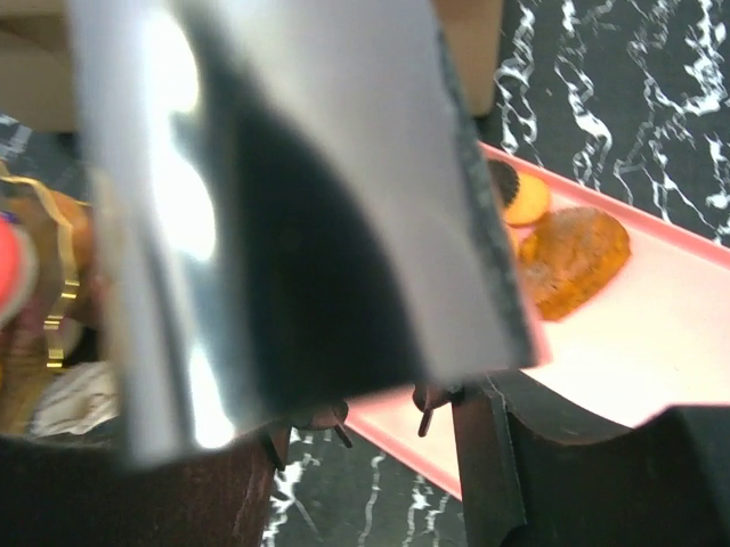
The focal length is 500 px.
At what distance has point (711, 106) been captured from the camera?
34.5 centimetres

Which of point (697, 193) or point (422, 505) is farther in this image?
point (697, 193)

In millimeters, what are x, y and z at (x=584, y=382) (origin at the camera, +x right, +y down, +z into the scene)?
(139, 69, 302)

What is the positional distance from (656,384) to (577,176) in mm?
154

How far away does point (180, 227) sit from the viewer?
0.10m

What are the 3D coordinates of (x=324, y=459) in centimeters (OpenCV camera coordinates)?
(-2.6, 12.3, 32.7)

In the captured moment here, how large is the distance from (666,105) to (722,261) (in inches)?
5.02

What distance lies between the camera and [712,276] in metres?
0.30

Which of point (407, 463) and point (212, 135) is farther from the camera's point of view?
point (407, 463)

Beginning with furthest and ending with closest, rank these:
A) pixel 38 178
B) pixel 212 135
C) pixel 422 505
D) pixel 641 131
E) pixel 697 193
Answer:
1. pixel 38 178
2. pixel 641 131
3. pixel 697 193
4. pixel 422 505
5. pixel 212 135

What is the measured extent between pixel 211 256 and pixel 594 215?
27.9cm

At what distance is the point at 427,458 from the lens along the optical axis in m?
0.31

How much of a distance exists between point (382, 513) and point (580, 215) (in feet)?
0.75

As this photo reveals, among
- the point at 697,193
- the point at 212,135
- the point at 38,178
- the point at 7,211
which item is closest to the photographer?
the point at 212,135

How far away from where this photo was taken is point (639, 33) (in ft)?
1.24

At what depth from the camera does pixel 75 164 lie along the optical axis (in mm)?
457

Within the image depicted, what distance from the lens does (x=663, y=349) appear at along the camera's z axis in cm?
29.9

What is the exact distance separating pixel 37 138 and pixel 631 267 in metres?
0.52

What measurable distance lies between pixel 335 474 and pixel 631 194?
0.918 ft

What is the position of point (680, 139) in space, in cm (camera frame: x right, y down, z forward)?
(22.9, -9.7, 34.2)

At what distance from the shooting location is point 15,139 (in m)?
0.48

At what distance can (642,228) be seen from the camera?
0.32 m

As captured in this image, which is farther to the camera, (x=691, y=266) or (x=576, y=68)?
(x=576, y=68)
